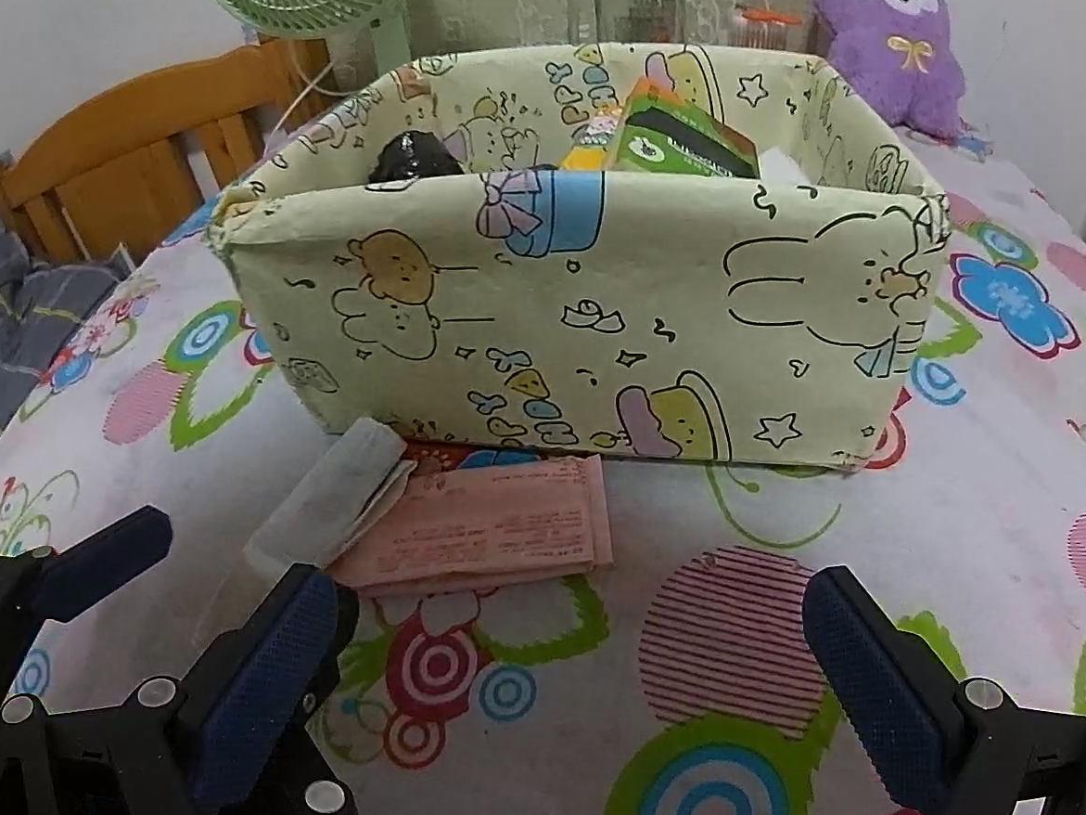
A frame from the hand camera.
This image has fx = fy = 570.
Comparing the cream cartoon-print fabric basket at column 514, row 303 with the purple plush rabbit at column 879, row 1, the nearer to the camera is the cream cartoon-print fabric basket.
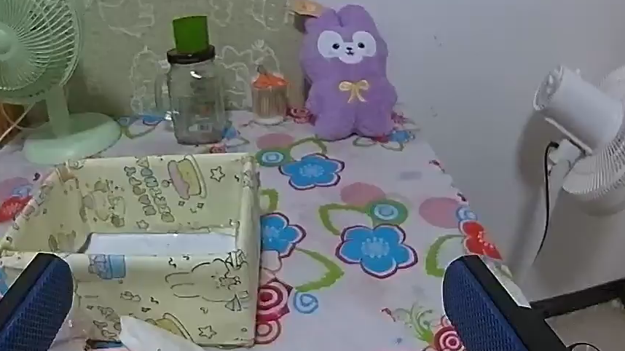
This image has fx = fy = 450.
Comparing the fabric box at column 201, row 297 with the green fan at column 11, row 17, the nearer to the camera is the fabric box.
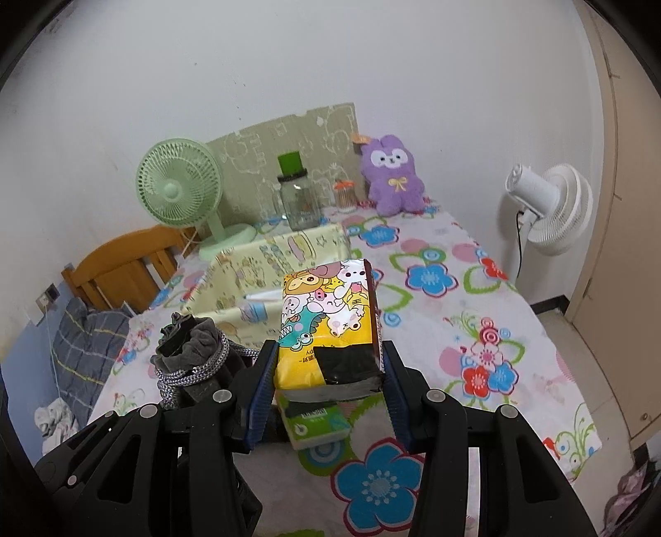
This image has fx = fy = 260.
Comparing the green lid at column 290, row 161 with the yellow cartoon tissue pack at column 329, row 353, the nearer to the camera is the yellow cartoon tissue pack.
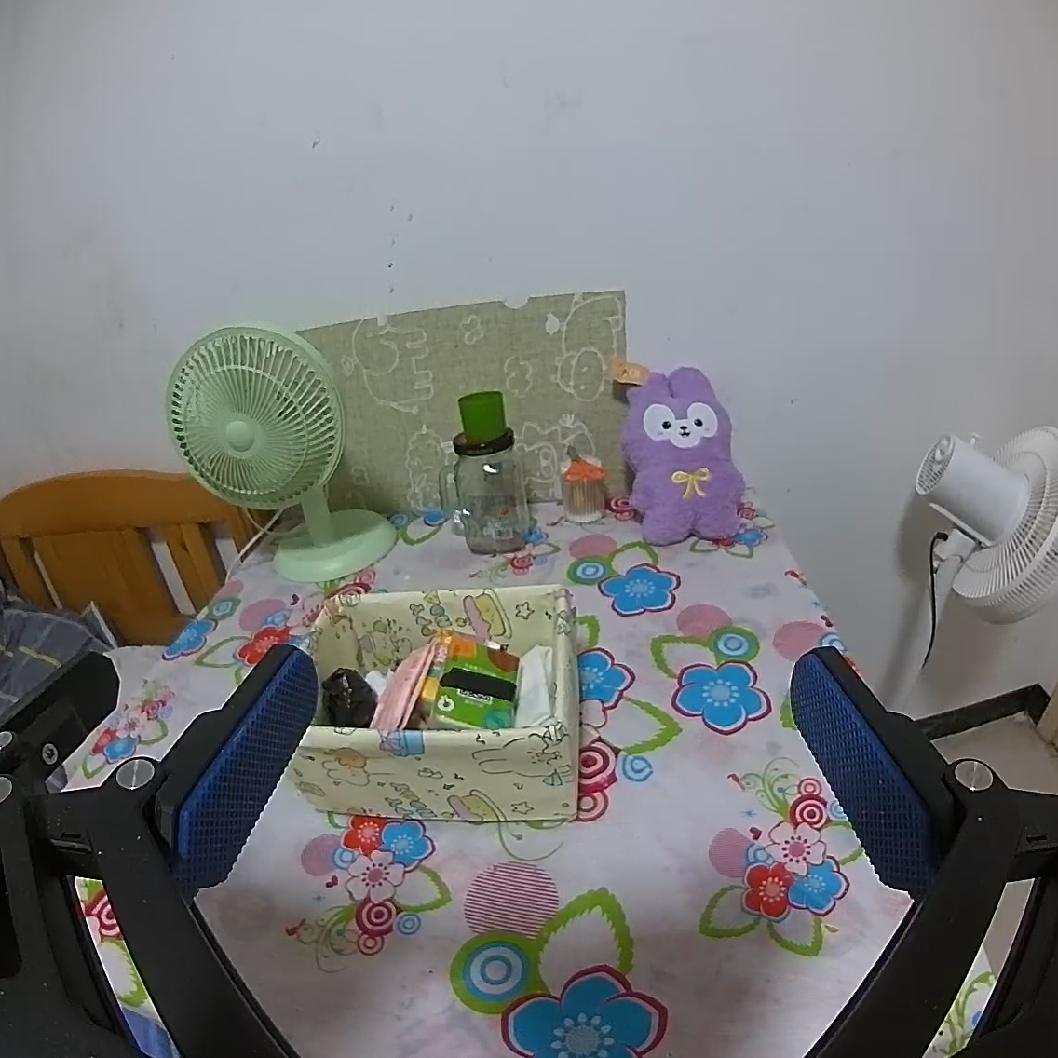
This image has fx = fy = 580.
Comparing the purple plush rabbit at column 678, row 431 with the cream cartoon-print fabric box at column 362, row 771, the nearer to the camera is the cream cartoon-print fabric box.
